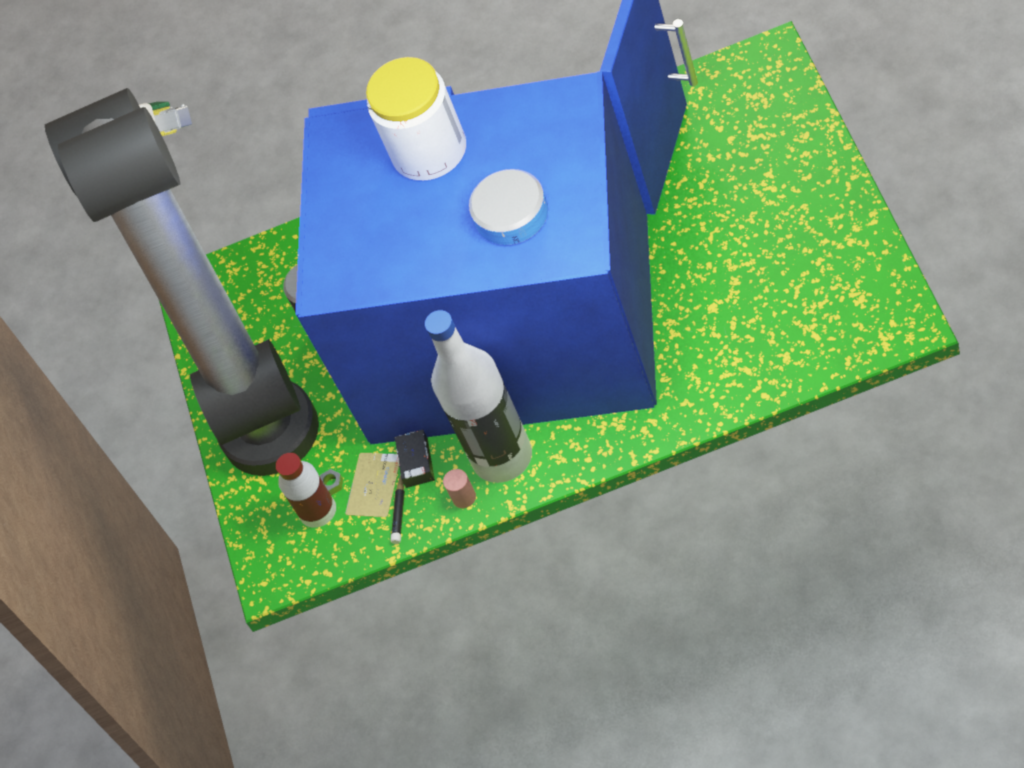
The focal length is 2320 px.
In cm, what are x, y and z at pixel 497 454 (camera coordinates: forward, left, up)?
(272.8, 1.7, -8.3)

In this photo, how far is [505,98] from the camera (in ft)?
8.878

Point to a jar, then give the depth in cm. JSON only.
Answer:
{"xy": [415, 118], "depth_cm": 257.8}

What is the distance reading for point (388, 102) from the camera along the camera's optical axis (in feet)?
8.461

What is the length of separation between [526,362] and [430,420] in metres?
0.173

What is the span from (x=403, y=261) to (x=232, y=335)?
244 millimetres

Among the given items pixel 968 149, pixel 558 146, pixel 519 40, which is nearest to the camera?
pixel 558 146

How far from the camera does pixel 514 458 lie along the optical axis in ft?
9.027

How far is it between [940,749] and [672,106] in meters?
0.959

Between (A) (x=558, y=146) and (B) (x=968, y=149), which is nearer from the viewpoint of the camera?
(A) (x=558, y=146)

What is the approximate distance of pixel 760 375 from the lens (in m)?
2.776

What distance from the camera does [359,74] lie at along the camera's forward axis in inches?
159.26

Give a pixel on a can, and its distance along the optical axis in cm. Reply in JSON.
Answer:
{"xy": [508, 207], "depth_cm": 257.8}

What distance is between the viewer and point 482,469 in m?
2.762

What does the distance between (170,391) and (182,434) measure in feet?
0.293

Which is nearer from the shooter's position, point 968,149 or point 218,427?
point 218,427

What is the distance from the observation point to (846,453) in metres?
3.438

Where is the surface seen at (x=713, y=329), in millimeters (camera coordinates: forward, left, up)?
(2825, -245, 66)

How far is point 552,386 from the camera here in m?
2.743
